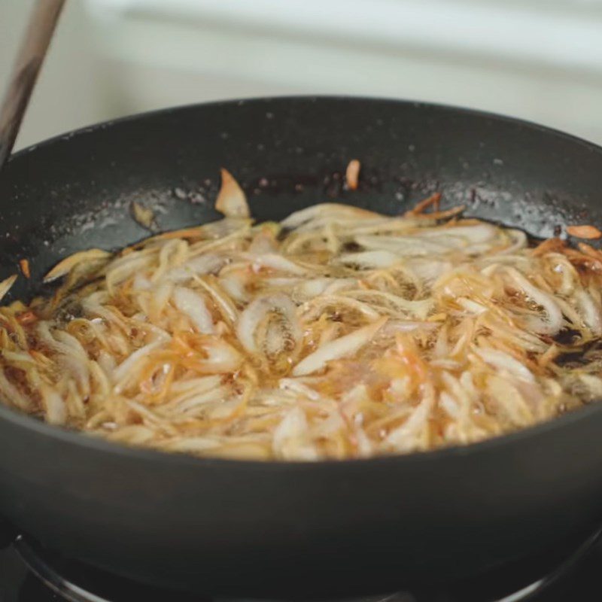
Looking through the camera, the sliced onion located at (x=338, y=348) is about 52 cm away.
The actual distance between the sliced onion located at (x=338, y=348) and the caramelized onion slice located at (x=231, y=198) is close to 12 cm.
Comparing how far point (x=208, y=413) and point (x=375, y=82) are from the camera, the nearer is point (x=208, y=413).
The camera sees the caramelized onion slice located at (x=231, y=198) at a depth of 61 cm.
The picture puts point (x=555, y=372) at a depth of 51 cm.
